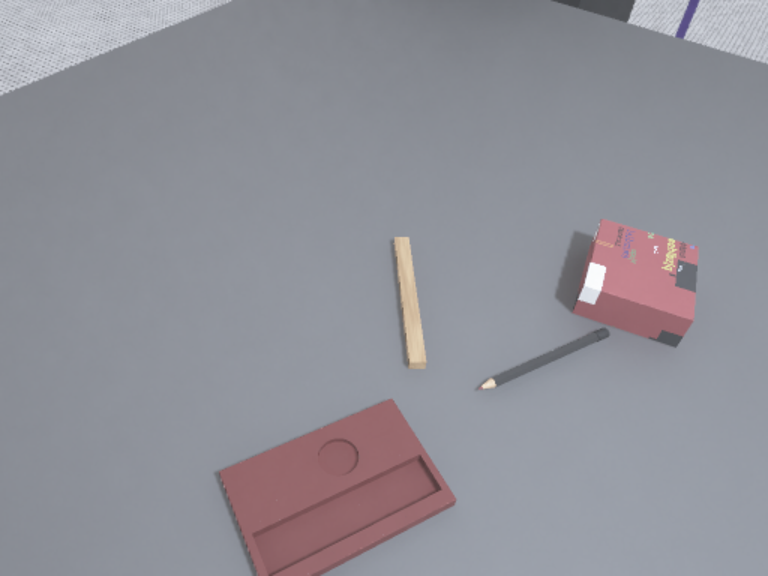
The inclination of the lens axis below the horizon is 46°.
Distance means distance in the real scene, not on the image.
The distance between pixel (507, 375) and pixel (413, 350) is 7.6cm.
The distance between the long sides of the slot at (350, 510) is 2.9cm.
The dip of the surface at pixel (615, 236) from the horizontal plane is 0°.
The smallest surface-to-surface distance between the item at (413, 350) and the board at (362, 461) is 3.7cm.
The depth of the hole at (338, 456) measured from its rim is 0.4cm.
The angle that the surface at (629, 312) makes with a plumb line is 0°.
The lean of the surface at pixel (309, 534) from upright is 90°.
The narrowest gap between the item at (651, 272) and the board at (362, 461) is 19.0cm.
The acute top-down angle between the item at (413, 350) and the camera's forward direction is 8°.
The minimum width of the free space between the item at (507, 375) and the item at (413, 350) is 4.4cm.
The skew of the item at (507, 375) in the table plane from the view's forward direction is 57°.
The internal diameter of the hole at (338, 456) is 2.8cm.
